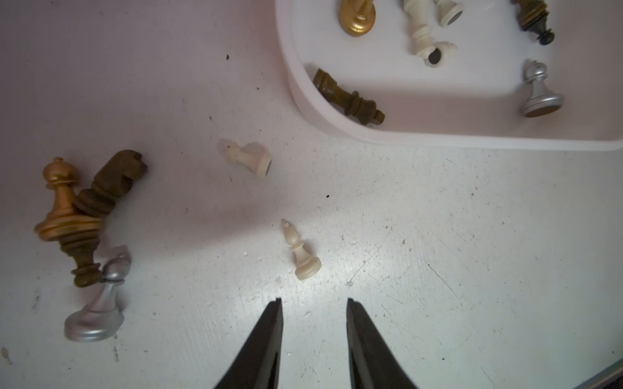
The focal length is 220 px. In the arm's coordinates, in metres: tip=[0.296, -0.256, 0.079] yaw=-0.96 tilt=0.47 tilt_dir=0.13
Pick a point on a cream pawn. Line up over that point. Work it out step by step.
Cream pawn: pixel (247, 158)
Going straight down, the gripper lands at: (292, 260)
Offset right in the image ≈ -0.029 m
Offset up in the image ≈ 0.068 m
Image right, in the arm's axes = (cos(yaw), sin(yaw)) = (cos(-0.96), sin(-0.96)) = (0.574, -0.819)
Image up, in the arm's axes = (-sin(yaw), cos(yaw)) = (0.819, 0.574)
Move = offset right · image right + offset up · image up = -0.029 · (0.574, -0.819) + 0.068 · (0.819, 0.574) = (0.039, 0.063) m
Target = tip + move = (0.296, -0.256) + (0.039, 0.063) = (0.335, -0.193) m
Distance to move = √(0.039² + 0.063²) = 0.074 m
Already lined up (within 0.02 m)? 0.074 ≥ 0.02, so no
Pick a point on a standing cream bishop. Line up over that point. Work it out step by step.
Standing cream bishop: pixel (302, 250)
Going straight down, the gripper lands at: (292, 260)
Offset right in the image ≈ 0.007 m
Offset up in the image ≈ 0.007 m
Image right, in the arm's axes = (cos(yaw), sin(yaw)) = (cos(-0.96), sin(-0.96)) = (0.574, -0.819)
Image up, in the arm's axes = (-sin(yaw), cos(yaw)) = (0.819, 0.574)
Move = offset right · image right + offset up · image up = 0.007 · (0.574, -0.819) + 0.007 · (0.819, 0.574) = (0.010, -0.002) m
Target = tip + move = (0.296, -0.256) + (0.010, -0.002) = (0.306, -0.258) m
Distance to move = √(0.010² + (-0.002)²) = 0.010 m
Already lined up (within 0.02 m)? 0.010 < 0.02, so yes
